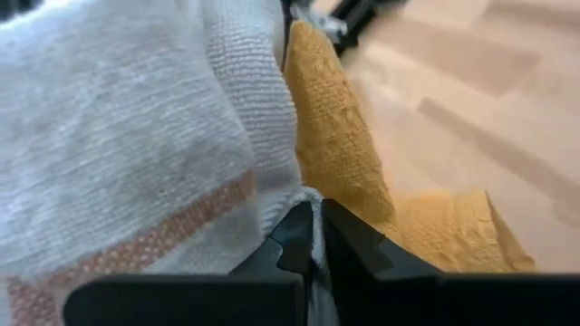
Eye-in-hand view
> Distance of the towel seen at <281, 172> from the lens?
9.1 cm
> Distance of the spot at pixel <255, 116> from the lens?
8.3 cm
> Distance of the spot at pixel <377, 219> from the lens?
10.9 cm
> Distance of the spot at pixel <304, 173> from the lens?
10.7 cm
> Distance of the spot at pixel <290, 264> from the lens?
6.0 cm
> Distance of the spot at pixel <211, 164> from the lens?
7.6 cm
